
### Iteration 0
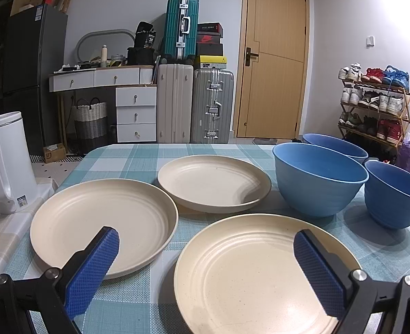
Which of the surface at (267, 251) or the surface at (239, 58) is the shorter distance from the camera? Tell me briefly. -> The surface at (267, 251) is nearer.

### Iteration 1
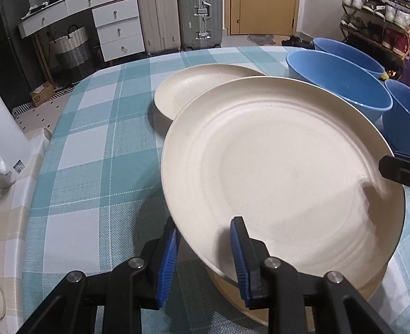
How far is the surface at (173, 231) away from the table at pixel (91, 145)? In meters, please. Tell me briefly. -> I'd say 0.31 m.

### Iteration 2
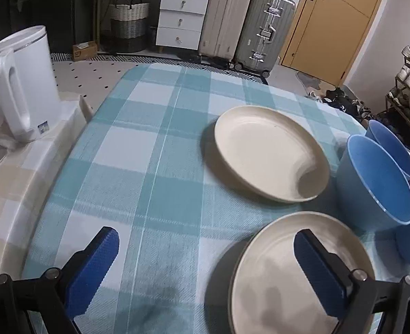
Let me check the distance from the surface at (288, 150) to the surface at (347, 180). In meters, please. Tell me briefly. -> Close to 0.16 m.

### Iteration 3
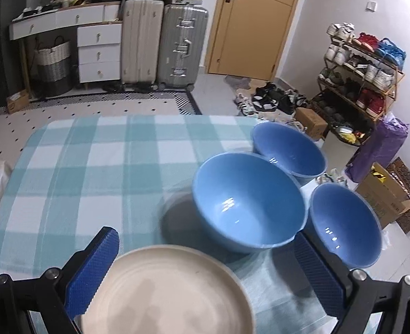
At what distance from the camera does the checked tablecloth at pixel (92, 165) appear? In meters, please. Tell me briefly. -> The camera is 0.47 m from the checked tablecloth at pixel (92, 165).
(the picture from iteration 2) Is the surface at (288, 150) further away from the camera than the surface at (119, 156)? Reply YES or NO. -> YES
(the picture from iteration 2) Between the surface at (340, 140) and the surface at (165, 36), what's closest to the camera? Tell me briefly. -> Going with the surface at (340, 140).
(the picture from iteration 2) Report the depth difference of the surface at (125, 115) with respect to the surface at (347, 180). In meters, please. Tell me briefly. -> It's 0.11 m farther away.
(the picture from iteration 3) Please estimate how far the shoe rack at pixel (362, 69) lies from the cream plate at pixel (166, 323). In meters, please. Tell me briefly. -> They're about 2.17 m apart.
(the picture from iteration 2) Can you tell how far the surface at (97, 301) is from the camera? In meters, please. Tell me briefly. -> 0.19 m from the camera.
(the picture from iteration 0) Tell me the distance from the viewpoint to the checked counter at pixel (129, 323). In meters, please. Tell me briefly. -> 0.16 m or so.
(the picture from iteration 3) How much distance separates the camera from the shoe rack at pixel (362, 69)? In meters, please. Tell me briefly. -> I'd estimate 1.37 m.
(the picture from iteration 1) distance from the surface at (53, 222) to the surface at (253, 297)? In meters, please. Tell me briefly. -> I get 0.30 m.
